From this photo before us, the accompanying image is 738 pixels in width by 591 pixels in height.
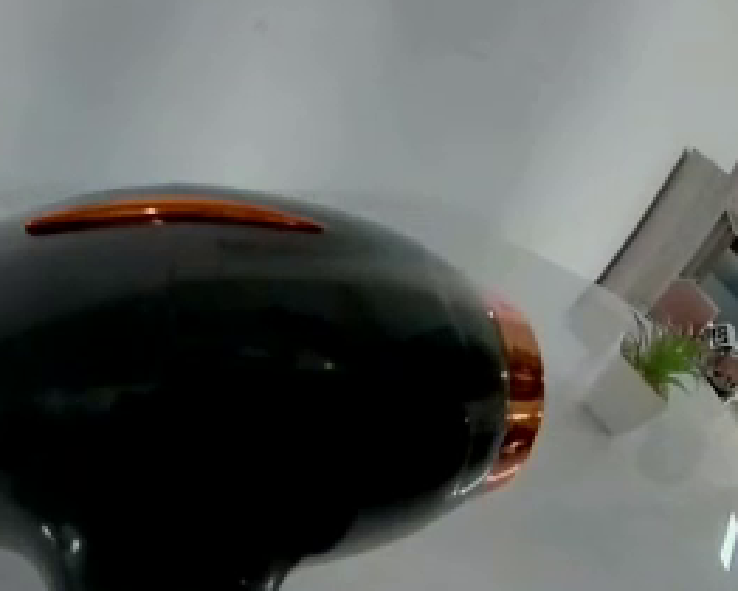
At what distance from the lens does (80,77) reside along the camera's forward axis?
8.40 inches

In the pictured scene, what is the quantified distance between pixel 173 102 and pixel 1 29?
118 mm

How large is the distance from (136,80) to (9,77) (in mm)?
79

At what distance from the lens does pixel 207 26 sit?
25.2 cm

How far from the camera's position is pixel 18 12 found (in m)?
0.170

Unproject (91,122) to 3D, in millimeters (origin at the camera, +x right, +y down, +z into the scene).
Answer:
(-162, -121, 231)

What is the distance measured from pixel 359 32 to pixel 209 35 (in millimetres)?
121

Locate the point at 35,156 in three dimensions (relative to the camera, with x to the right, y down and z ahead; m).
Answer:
(-0.196, -0.102, 0.214)

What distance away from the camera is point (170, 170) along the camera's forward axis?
287 mm

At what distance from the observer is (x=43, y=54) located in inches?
7.53

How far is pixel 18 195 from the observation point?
0.216m

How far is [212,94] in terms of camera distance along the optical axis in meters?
0.281

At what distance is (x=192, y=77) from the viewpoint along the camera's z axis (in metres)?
0.265

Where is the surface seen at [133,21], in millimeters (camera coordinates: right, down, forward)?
(-121, -175, 219)

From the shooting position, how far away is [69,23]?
0.194m
